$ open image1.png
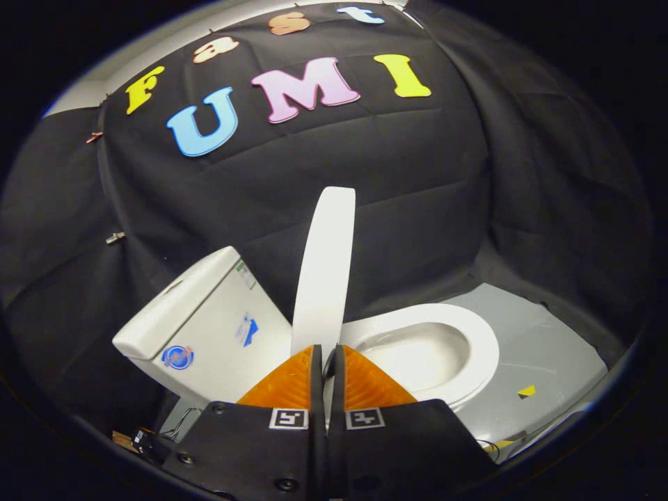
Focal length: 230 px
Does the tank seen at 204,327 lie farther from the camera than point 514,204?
No
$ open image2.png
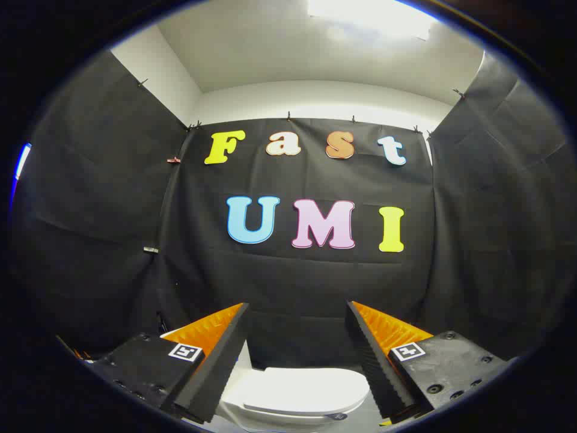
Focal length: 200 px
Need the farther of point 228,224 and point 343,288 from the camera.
Point 228,224
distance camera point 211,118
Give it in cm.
170.8 centimeters
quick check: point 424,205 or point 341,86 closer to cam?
Point 424,205
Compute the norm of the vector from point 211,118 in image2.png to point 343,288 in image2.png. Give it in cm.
209.4 centimeters
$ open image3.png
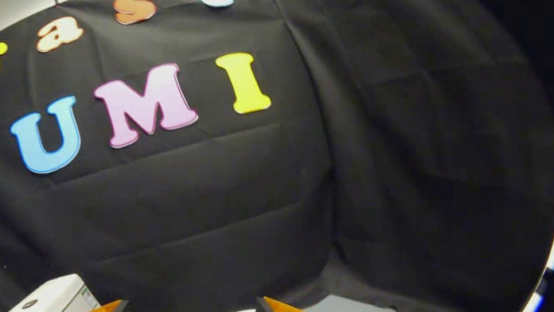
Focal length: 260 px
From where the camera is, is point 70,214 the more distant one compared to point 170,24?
No
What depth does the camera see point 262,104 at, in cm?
106.7 centimeters
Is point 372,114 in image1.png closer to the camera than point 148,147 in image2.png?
Yes
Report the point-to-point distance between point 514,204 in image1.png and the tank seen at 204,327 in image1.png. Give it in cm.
105.2 centimeters
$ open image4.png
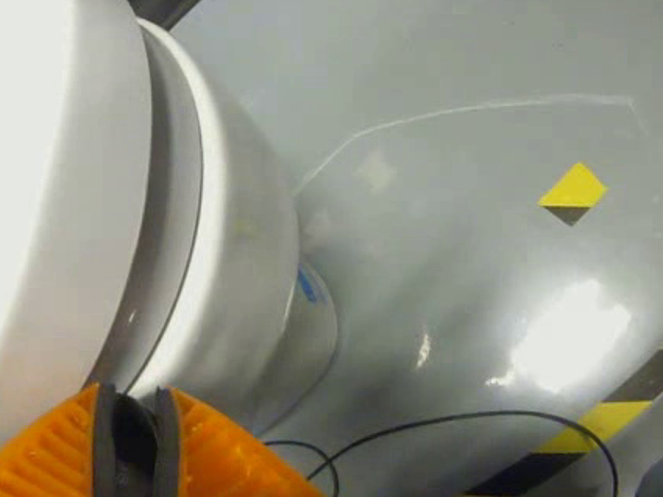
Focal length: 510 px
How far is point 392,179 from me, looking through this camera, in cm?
47.1 centimeters
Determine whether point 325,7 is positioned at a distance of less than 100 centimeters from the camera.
Yes
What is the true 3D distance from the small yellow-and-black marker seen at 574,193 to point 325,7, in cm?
39.2 centimeters
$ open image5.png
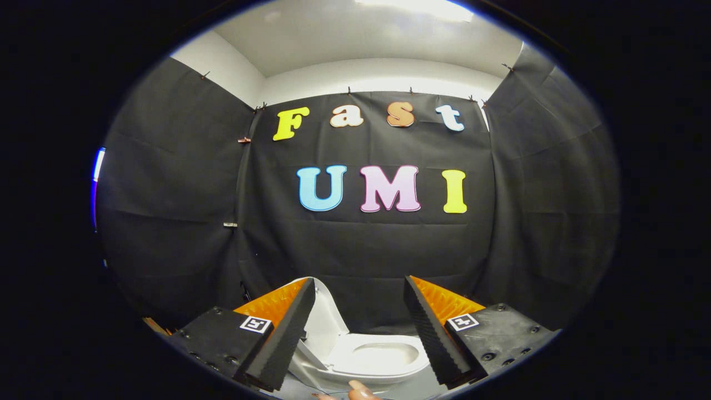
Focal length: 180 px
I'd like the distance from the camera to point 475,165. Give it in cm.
107.4 centimeters
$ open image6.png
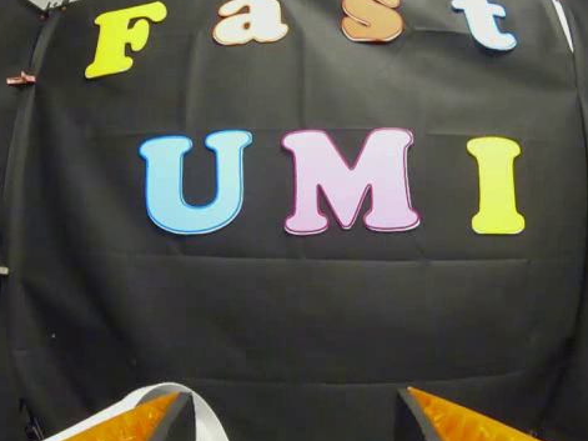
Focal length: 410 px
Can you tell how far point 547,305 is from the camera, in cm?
93.1 centimeters
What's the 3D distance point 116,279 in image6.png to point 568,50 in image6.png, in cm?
178.5 centimeters
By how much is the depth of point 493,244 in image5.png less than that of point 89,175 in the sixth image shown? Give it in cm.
23.1 centimeters
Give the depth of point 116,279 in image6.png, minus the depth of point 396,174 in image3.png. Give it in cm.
14.3 centimeters
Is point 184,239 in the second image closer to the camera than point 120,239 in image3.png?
No
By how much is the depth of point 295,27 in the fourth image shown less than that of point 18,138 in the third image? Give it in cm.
9.6 centimeters
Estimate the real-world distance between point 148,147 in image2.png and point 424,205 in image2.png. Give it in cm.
200.1 centimeters
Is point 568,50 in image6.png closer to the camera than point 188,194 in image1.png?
No
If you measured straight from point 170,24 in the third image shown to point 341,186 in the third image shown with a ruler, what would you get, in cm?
116.6 centimeters
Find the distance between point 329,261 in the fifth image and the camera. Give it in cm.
99.4 centimeters
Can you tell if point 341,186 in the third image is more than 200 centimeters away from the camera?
No
